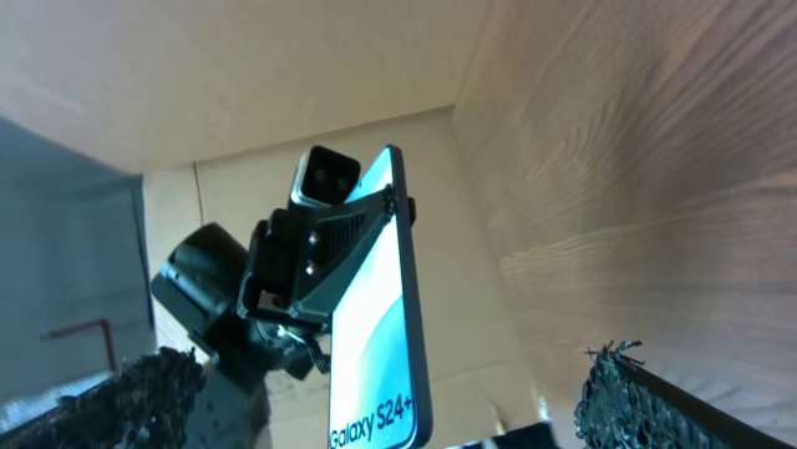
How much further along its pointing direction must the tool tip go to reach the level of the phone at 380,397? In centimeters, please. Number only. 4.7
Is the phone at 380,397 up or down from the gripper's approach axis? down
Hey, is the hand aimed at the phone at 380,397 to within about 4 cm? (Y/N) N.
